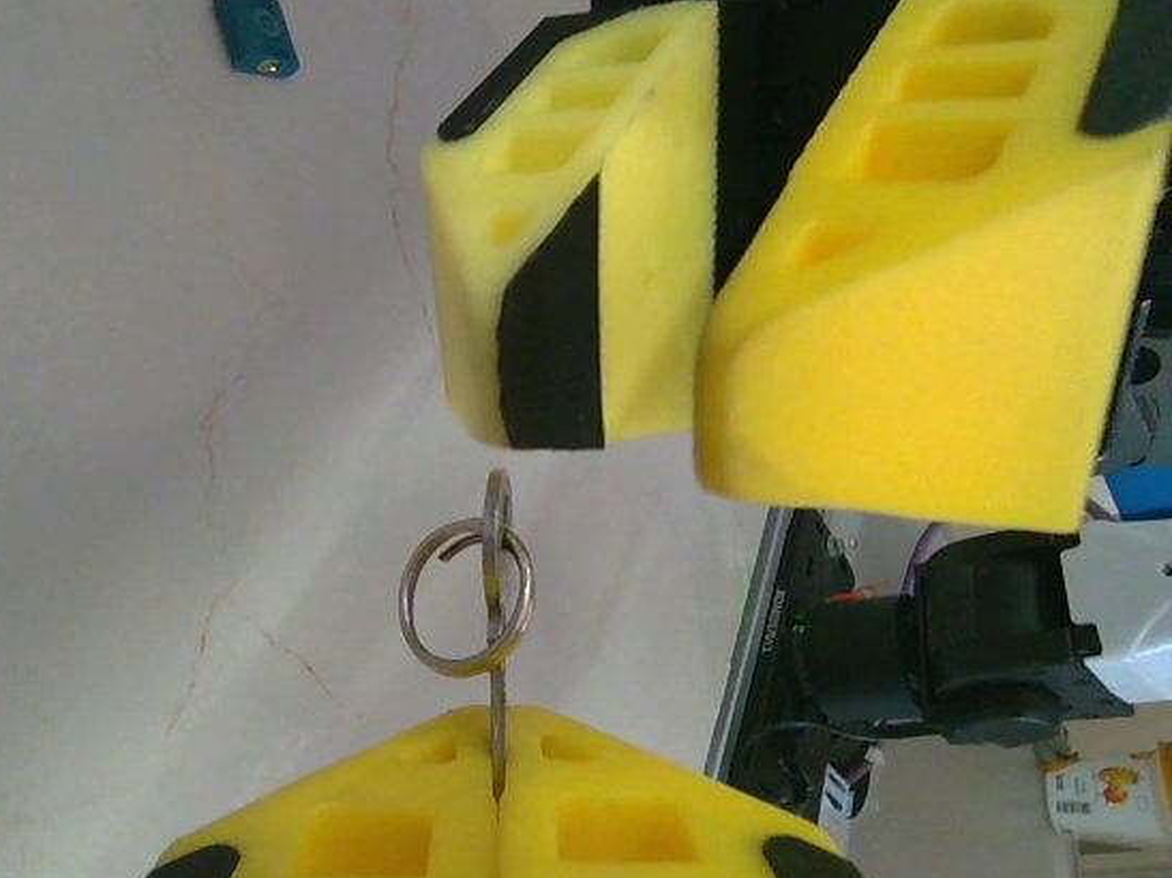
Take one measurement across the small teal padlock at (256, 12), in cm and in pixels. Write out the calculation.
Real span: about 2.3 cm
Endpoints: (218, 26), (279, 4)
Span in the image = sqrt((279 - 218)^2 + (26 - 4)^2) = 65 px
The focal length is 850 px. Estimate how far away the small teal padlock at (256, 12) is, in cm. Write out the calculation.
Distance = focal length * real span / span in the image = 850 * 2.3 / 65 = 30.1 cm
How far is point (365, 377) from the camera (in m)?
0.29
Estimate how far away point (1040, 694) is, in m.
0.35
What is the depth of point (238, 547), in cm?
23.7
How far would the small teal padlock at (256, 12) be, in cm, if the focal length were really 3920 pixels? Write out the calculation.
Distance = focal length * real span / span in the image = 3920 * 2.3 / 65 = 138.7 cm
